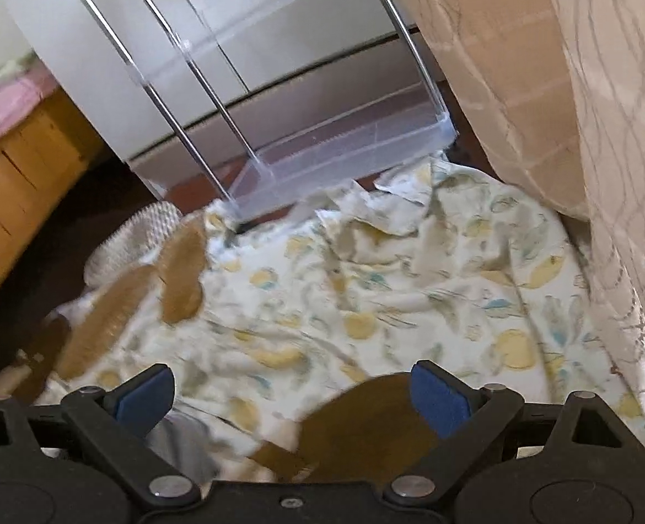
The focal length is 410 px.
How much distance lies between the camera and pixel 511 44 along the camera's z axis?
235 mm

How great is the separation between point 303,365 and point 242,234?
0.266 meters

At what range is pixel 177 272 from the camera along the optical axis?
59.4 centimetres

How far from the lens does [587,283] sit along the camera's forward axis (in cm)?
27.3

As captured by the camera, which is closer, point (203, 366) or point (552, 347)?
point (552, 347)

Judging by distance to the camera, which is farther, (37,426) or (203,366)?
(203,366)

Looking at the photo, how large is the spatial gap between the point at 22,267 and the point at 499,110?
1.419 meters

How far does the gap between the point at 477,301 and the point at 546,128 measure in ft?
0.499

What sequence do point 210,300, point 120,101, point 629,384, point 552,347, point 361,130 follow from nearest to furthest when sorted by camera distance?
point 629,384, point 552,347, point 210,300, point 361,130, point 120,101

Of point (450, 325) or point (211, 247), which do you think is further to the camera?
point (211, 247)

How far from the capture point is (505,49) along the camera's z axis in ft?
0.783

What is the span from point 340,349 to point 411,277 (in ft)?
0.323

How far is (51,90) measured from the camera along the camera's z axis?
30.24 inches

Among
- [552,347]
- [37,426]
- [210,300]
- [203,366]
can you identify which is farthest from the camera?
[210,300]

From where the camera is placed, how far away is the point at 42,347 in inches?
24.02

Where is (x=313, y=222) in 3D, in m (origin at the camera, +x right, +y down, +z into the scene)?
(-0.012, -0.051, 0.528)

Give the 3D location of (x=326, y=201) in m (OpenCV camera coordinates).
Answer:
(0.006, -0.080, 0.538)

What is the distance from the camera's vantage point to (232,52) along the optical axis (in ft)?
2.150

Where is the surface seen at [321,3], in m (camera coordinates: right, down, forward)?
(0.006, -0.425, 0.580)

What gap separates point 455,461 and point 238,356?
1.207 ft

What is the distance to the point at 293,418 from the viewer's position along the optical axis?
357 mm

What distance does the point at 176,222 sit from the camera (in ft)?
2.333

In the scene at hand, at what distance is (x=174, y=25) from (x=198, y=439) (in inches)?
25.98
